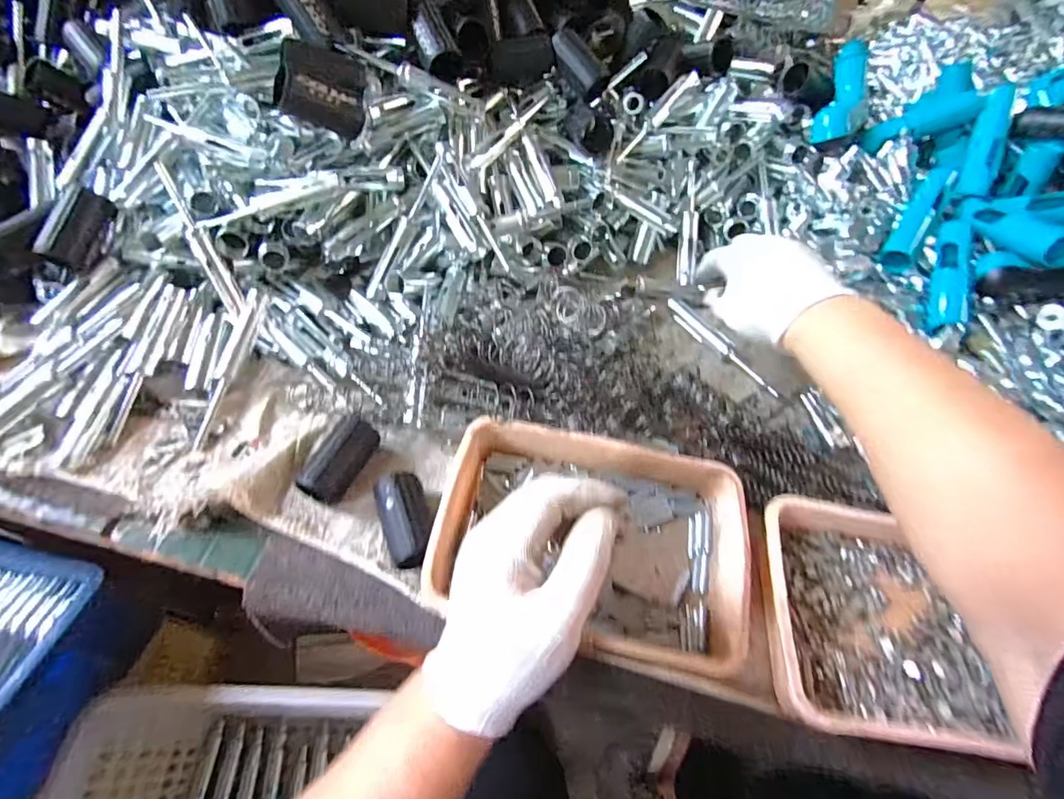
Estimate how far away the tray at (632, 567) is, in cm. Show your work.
Edge pixels: (436, 513), (751, 581)
Actual size ≈ 22.2 cm
Apparent size = √((751 − 436)² + (581 − 513)²) = 322 px
Focal length ≈ 520 px
Depth = focal length × actual size / apparent size = 520 × 22.2 / 322 = 35.9 cm
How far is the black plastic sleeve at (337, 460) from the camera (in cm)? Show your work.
Edge pixels: (365, 421), (311, 497)
Actual size ≈ 6.9 cm
Apparent size = √((365 − 311)² + (497 − 421)²) = 93 px
Depth = focal length × actual size / apparent size = 520 × 6.9 / 93 = 38.6 cm
